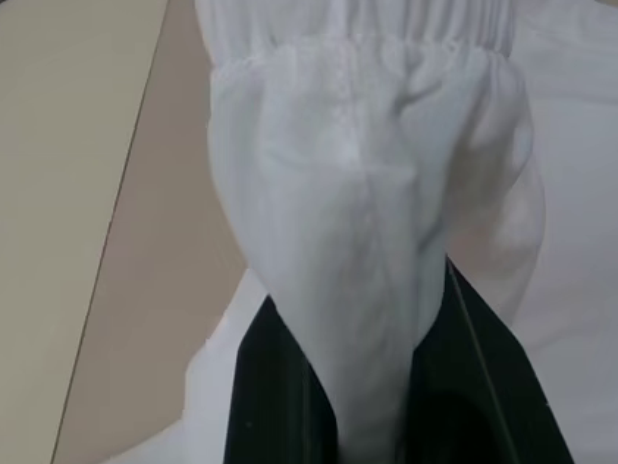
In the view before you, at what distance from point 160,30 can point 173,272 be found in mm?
192

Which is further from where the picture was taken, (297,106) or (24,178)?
(24,178)

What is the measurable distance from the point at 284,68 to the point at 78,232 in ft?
0.961

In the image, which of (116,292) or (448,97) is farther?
(116,292)

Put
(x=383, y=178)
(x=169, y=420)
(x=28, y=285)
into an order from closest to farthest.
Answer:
(x=383, y=178), (x=169, y=420), (x=28, y=285)

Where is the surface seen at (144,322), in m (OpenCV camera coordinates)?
(-0.081, 0.044, 0.283)

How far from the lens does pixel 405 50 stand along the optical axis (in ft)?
0.228

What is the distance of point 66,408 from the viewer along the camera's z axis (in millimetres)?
280

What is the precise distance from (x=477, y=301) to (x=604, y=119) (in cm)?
20.6

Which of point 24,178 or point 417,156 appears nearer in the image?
point 417,156

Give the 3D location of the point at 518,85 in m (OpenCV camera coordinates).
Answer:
(0.029, -0.020, 0.079)

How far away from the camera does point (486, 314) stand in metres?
0.067

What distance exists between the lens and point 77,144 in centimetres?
36.7

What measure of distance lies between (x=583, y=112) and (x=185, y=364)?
20.6 centimetres

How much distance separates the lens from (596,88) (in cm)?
24.5

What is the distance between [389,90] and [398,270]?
0.070 ft

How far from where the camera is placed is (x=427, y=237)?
64 millimetres

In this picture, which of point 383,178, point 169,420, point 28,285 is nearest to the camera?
point 383,178

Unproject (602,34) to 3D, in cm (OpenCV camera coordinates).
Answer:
(13.2, -8.9, 25.4)

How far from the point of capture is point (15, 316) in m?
0.321

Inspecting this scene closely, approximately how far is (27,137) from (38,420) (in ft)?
0.661

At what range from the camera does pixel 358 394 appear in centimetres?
6.2

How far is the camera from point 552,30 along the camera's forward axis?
0.263m
